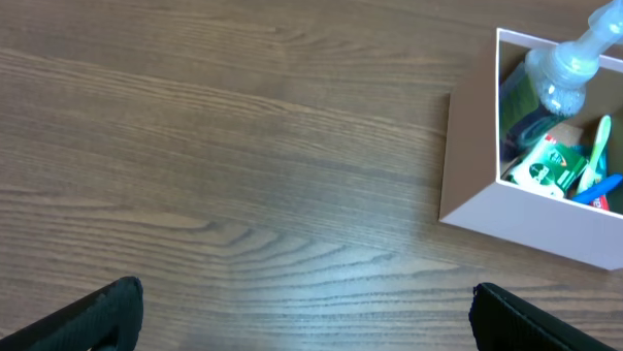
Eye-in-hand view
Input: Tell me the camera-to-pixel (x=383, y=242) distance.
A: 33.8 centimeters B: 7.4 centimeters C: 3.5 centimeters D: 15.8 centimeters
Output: A
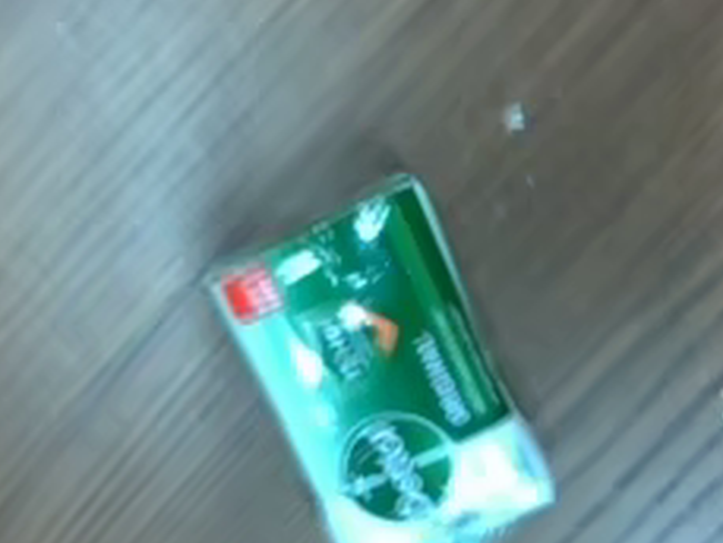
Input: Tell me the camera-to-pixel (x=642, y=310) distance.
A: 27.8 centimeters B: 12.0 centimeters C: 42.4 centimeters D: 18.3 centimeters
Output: A
